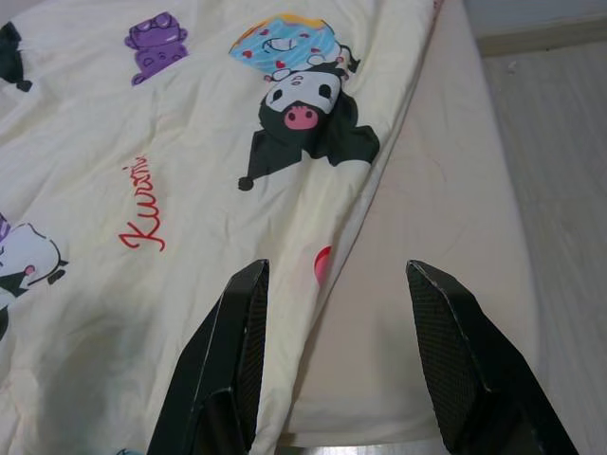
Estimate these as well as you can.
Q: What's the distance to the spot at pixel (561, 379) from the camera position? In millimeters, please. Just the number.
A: 614
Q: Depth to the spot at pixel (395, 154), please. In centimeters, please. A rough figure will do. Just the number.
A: 45
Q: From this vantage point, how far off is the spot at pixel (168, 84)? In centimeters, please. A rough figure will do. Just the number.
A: 51
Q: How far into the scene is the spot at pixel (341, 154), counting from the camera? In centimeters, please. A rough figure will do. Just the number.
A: 43
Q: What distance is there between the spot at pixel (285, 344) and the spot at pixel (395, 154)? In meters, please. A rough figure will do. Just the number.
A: 0.25
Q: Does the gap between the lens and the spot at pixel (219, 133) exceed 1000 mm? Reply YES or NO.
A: NO
